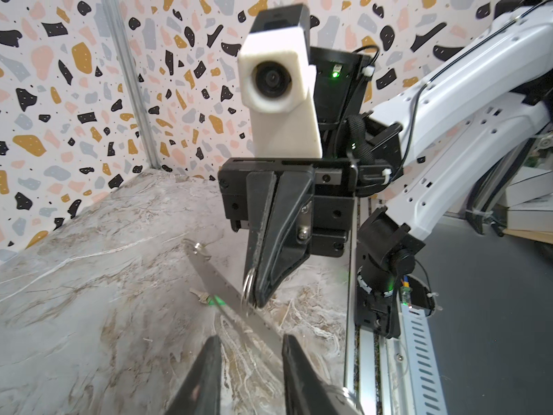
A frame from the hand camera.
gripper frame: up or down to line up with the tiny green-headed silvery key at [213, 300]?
down
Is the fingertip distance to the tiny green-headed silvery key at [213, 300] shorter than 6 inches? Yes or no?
no
